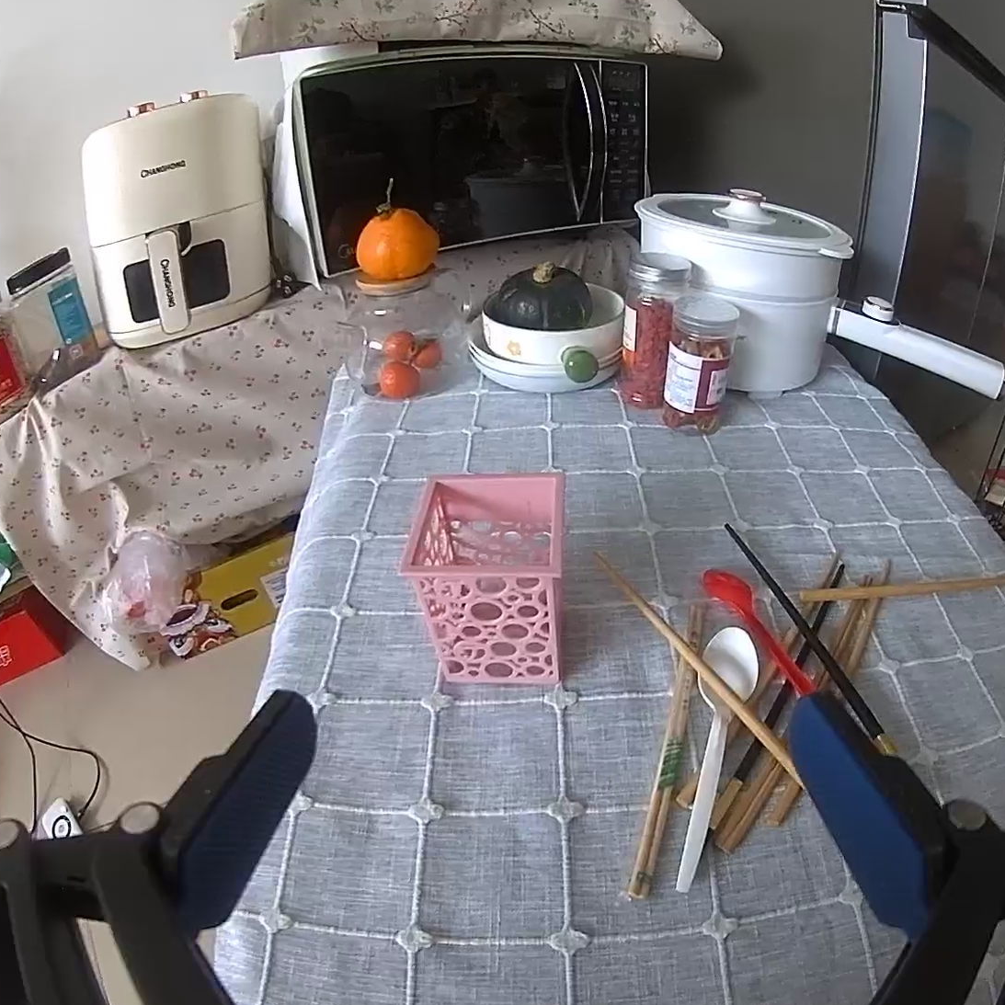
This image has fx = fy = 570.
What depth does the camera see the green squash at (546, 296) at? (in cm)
52.0

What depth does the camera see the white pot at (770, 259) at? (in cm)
43.9

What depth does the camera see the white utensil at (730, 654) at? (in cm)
32.4

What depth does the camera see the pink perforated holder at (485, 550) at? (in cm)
34.0

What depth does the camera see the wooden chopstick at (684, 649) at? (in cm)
31.8

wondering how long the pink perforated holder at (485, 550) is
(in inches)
4.6

